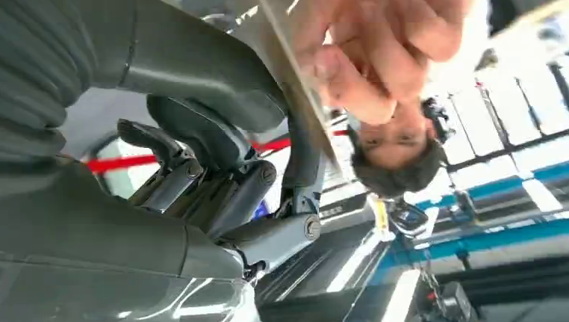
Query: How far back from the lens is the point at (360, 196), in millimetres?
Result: 8058 mm.
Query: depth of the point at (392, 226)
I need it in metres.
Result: 2.112 m.
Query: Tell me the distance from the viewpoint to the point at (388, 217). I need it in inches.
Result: 82.4 in.
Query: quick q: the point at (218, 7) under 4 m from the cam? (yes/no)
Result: Yes.
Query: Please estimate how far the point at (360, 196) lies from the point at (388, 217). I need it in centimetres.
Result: 610.9 cm.
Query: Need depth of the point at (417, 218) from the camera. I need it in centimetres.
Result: 199.1 cm.
